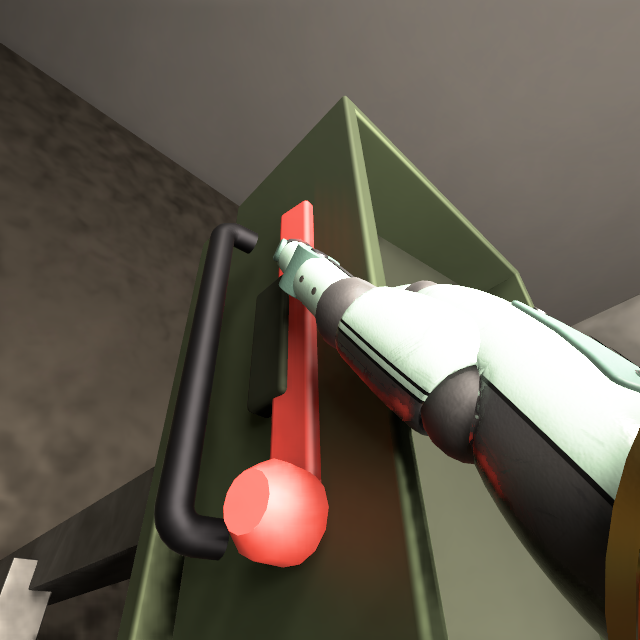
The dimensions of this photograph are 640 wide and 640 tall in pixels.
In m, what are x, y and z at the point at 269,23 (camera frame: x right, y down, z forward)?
(-0.138, -0.807, 1.166)

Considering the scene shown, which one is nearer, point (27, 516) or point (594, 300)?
point (27, 516)

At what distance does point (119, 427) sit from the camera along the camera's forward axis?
35.37 inches

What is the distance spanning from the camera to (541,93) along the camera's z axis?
1330 millimetres

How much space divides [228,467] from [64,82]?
1.534 m

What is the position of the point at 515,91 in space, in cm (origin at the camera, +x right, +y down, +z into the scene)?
(60.4, -70.6, 132.3)

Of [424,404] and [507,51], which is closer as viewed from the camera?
[424,404]

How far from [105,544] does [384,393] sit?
380 millimetres

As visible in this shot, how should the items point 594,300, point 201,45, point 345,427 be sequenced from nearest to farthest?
1. point 345,427
2. point 201,45
3. point 594,300

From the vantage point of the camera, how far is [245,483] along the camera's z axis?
9.7cm

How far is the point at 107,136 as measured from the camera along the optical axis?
51.14 inches

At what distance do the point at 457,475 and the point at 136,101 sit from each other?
148.4 centimetres

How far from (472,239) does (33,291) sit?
3.122ft

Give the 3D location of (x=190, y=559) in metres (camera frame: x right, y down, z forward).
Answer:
(-0.041, 0.075, 0.135)

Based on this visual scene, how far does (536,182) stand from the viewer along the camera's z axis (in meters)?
1.574

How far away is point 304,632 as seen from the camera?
9.2cm

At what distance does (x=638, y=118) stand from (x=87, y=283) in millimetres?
1734

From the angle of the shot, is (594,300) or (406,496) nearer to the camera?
(406,496)

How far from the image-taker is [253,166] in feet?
4.896

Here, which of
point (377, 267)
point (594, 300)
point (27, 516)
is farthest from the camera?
point (594, 300)

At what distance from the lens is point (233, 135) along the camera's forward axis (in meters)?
1.405

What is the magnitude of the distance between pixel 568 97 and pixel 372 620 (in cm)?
165.7

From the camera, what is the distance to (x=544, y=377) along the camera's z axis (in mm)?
65
